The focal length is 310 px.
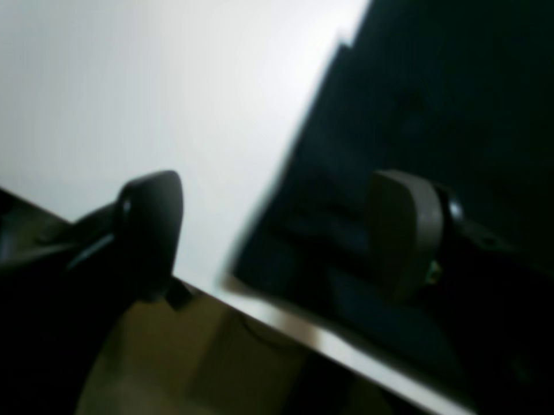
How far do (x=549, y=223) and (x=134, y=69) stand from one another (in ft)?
0.802

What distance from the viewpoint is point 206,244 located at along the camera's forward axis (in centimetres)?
16.4

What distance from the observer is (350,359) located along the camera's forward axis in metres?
0.160

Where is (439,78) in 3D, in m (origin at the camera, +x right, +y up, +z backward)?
(0.094, 0.074, -0.180)

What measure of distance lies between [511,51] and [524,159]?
6.5cm

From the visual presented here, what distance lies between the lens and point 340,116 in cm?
17.3

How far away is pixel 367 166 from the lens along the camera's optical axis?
17.4cm

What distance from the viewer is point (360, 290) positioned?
0.163 metres

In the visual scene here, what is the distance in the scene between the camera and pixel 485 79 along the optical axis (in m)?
0.182

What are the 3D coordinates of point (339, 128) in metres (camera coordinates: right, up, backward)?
(0.034, 0.043, -0.173)

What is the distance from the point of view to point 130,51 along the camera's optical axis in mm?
167

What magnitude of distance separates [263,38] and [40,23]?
0.119 meters

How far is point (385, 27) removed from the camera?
0.177 m

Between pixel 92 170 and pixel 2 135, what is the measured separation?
5.2 centimetres

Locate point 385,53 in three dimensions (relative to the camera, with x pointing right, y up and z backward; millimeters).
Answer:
(62, 87, -178)

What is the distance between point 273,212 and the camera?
0.165 meters

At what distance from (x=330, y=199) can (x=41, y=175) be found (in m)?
0.152

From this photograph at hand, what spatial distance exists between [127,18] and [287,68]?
9.0 centimetres
